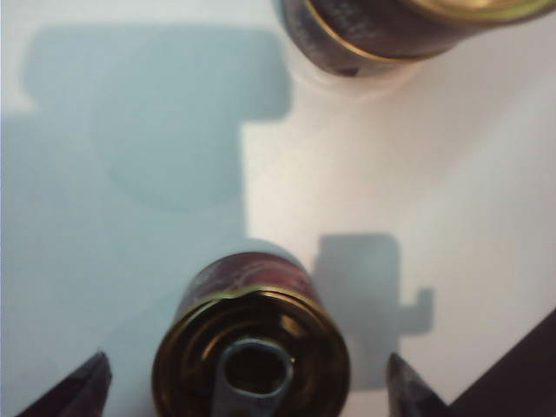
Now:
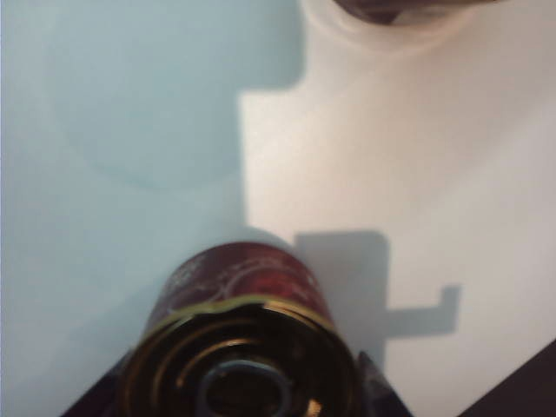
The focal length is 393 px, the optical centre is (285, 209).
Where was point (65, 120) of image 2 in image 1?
[106, 158]
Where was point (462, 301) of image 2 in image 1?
[438, 301]
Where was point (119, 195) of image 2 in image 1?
[147, 216]
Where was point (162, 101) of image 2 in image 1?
[181, 141]
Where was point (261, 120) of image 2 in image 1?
[259, 152]
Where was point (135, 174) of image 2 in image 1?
[160, 198]
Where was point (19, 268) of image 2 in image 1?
[66, 278]
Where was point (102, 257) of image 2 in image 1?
[132, 268]
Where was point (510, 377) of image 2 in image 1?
[490, 372]
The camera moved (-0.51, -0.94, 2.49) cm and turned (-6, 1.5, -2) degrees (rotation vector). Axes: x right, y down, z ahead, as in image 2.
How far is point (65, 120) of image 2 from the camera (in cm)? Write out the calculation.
Same point in image 1: (106, 158)
Lens distortion: small
With the camera's turn undone = (106, 158) rotated by (6, -1.5, 2) degrees = (92, 108)
Parallax in x = 92 - 65 = 27 px
Pixels from centre = 92 - 285 = -193 px
Depth = (focal length × move right - pixels from centre × move ahead) / parallax = (393 × (-0.51) - (-193) × 2.49) / 27 = (-200.43 - (-480.57)) / 27 = 280.14 / 27 = 10.4 cm
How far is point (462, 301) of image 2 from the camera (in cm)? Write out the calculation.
Same point in image 1: (438, 301)
Lens distortion: small
With the camera's turn undone = (438, 301) rotated by (6, -1.5, 2) degrees = (421, 263)
Parallax in x = 421 - 462 = -41 px
Pixels from centre = 421 - 285 = 136 px
Depth = (focal length × move right - pixels from centre × move ahead) / parallax = (393 × (-0.51) - 136 × 2.49) / (-41) = (-200.43 - 338.64) / (-41) = -539.07 / (-41) = 13.1 cm
